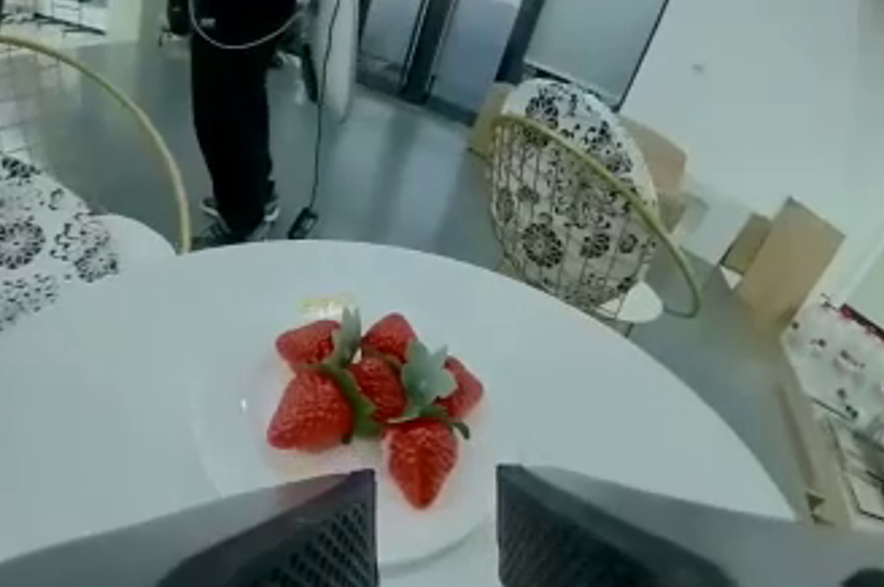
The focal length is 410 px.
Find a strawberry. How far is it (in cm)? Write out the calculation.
Position in the image: (421, 448)
Endpoints: (423, 421), (423, 507)
Size in the image = 507 - 421 = 86 px
Physical size: about 3.4 cm
Depth = focal length * physical size / size in the image = 410 * 3.4 / 86 = 16.2 cm
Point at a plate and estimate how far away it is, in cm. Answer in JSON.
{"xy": [238, 394], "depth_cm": 17.2}
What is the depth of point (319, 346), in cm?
18.1
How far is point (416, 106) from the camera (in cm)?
357.4
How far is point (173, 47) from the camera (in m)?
3.305
